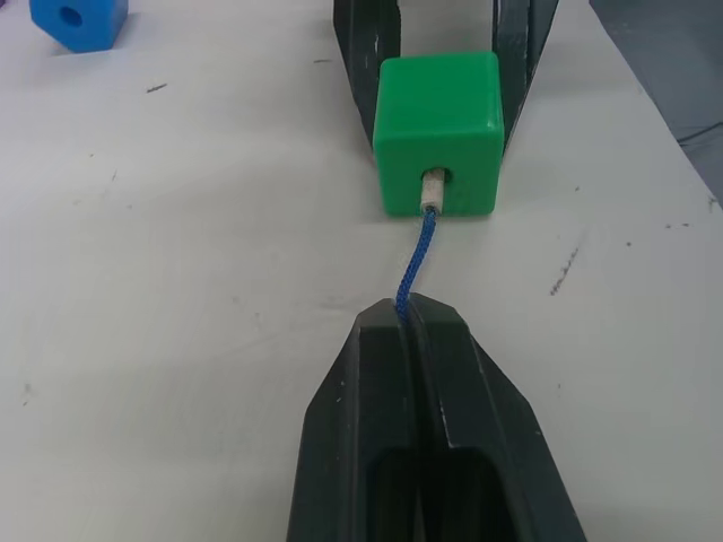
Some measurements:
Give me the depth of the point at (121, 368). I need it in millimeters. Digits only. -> 103
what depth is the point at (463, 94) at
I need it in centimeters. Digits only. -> 9.9
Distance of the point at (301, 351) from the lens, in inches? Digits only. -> 3.9
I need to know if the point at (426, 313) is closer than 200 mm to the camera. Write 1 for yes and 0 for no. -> 1
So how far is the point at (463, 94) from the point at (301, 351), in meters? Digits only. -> 0.068
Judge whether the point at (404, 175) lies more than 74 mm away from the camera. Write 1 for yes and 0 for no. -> 1
